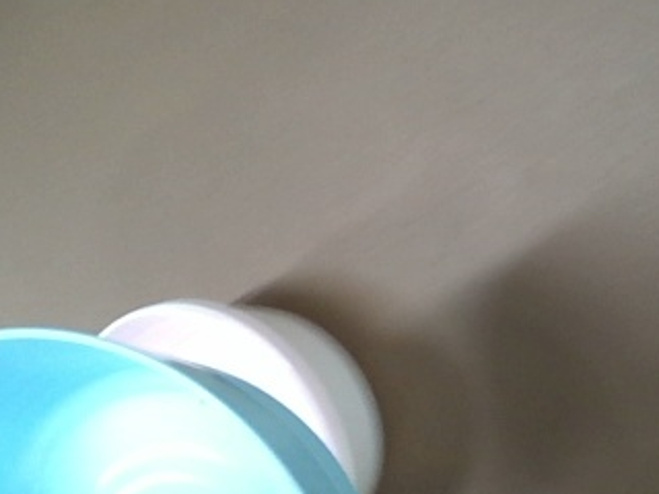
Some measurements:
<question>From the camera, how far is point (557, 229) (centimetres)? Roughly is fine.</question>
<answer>It's roughly 26 cm from the lens.</answer>
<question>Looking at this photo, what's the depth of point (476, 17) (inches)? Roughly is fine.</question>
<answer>Close to 11 in.</answer>
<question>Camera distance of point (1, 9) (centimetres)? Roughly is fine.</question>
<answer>38 cm from the camera.</answer>
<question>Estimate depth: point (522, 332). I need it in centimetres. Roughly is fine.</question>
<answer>About 27 cm.</answer>
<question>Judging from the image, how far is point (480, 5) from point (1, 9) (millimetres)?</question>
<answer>About 223 mm apart.</answer>
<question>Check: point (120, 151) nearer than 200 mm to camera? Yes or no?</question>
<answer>no</answer>
